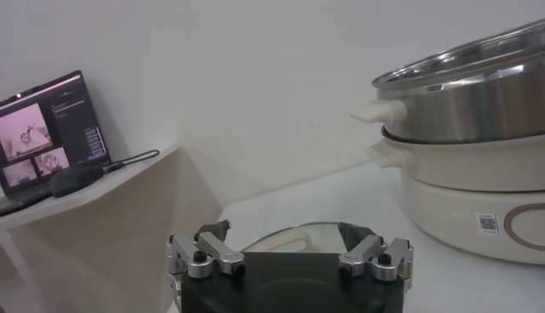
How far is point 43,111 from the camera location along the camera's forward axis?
76.7 cm

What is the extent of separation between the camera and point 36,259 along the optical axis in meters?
0.924

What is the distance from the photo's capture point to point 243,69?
710mm

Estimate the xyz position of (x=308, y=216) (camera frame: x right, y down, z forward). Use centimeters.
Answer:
(7.1, 12.0, 57.2)

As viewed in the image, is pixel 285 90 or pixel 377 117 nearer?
pixel 377 117

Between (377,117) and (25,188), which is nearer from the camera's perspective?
(377,117)

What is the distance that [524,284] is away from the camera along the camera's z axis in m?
0.283

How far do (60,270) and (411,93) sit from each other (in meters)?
1.155

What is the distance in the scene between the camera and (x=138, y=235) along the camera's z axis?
861 mm

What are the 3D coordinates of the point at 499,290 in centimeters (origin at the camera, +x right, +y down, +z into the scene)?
(23.3, 13.7, 28.7)

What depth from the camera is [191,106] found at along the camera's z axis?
0.747 meters

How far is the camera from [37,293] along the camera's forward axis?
953 mm

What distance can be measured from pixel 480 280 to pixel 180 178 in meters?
0.702

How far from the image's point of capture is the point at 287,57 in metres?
0.693

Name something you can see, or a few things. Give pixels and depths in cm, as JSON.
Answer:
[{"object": "steamer", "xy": [464, 153], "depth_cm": 28.8}]

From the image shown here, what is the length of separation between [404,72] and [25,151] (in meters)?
0.990

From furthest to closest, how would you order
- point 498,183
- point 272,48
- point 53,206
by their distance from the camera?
point 272,48 > point 53,206 > point 498,183

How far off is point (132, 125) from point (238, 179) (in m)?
0.330
